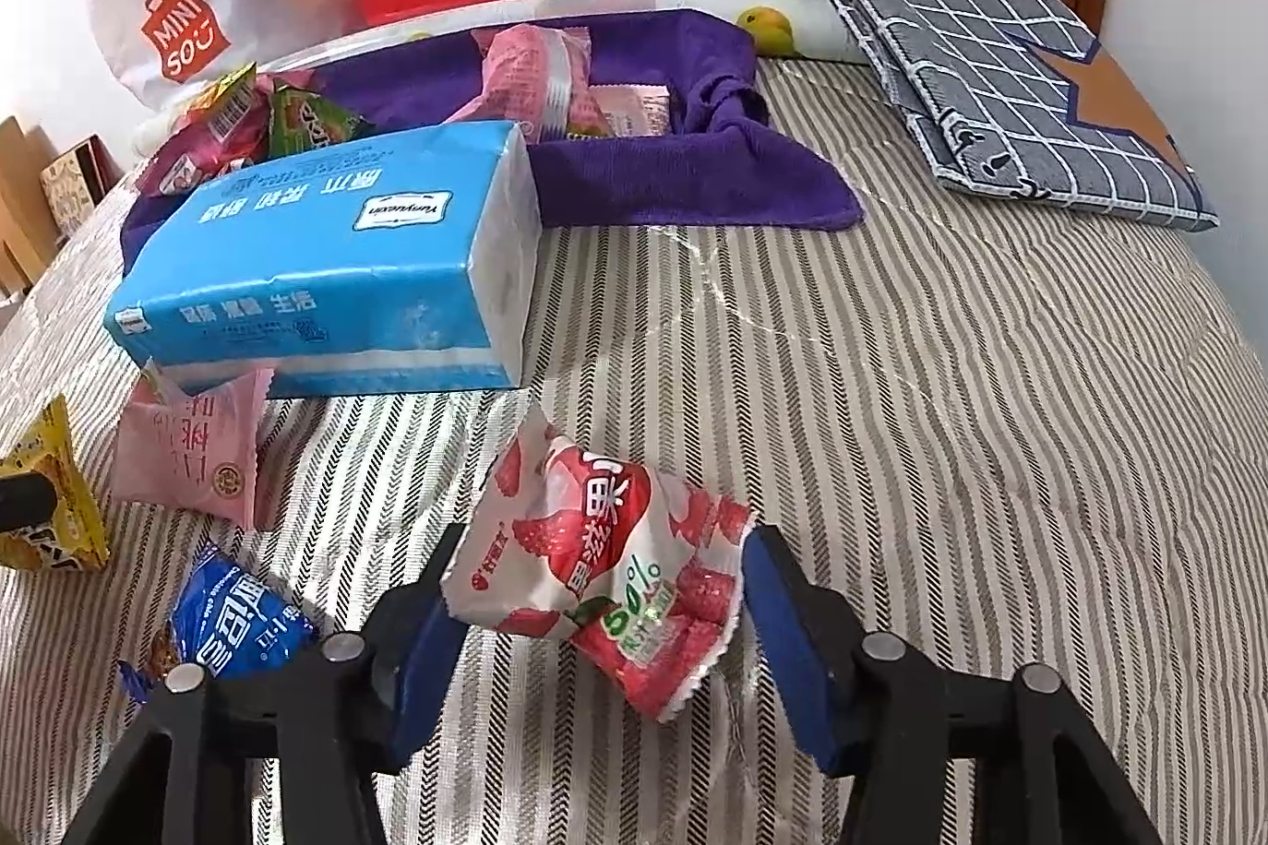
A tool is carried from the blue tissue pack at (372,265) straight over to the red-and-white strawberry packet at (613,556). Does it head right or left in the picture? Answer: Right.
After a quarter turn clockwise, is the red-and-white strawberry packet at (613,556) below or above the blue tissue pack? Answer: Below.
